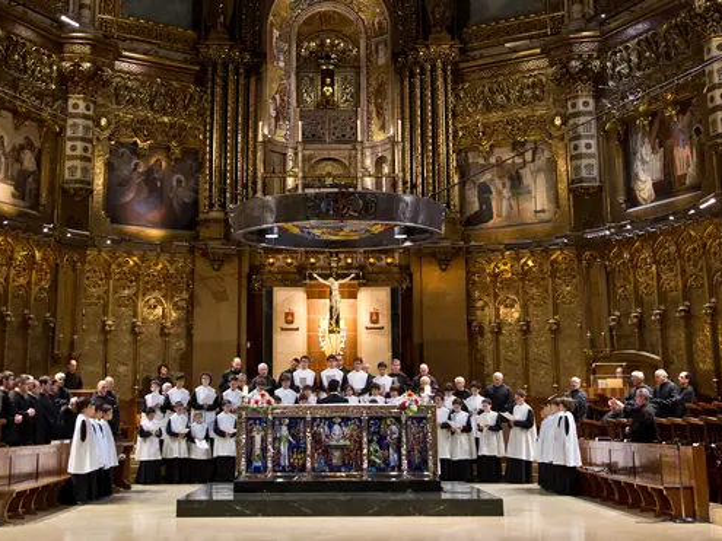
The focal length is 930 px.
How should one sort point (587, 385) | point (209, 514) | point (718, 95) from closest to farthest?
point (209, 514)
point (718, 95)
point (587, 385)

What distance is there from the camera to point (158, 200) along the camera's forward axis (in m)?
23.0

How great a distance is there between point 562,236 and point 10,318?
41.5 feet

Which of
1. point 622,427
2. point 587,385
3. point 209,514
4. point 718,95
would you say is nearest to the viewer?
point 209,514

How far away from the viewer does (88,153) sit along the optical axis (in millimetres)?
21772

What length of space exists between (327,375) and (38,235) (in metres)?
8.19

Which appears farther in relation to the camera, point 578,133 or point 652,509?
point 578,133

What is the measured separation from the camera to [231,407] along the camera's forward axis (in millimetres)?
16322

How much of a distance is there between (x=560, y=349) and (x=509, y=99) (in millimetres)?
6275

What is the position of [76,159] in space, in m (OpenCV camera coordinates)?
(-6.69, -2.61, 21.59)

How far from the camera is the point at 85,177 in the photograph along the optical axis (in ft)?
70.9

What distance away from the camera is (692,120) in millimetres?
19645

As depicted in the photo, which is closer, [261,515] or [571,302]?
[261,515]

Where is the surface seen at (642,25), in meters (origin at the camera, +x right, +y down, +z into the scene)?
(6.28, -5.48, 21.04)

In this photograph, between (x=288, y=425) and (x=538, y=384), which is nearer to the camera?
(x=288, y=425)

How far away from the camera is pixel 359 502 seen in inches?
471

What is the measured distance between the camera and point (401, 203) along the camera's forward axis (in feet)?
47.8

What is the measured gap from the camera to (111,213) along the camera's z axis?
73.4 ft

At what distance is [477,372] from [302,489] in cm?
1030

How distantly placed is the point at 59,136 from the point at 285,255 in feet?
20.1

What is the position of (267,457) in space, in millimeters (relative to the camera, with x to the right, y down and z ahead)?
(-1346, 2691, 13337)

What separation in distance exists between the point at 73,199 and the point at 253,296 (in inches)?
193

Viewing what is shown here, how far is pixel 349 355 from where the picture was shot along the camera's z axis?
22931 millimetres
